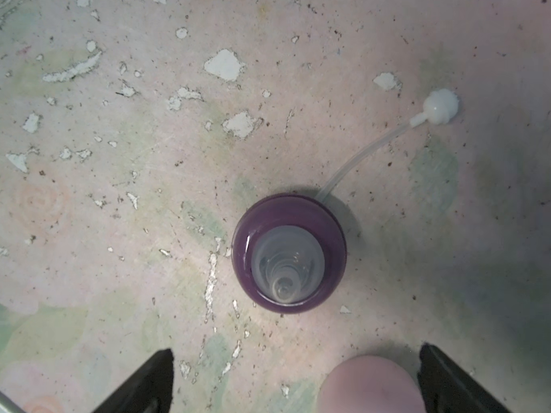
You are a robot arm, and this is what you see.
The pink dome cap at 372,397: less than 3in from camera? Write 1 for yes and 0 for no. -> 0
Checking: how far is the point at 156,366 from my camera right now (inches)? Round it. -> 3in
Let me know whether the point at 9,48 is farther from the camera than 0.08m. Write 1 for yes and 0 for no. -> 1
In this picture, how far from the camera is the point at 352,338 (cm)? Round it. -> 17cm
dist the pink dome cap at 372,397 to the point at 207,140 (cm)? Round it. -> 16cm
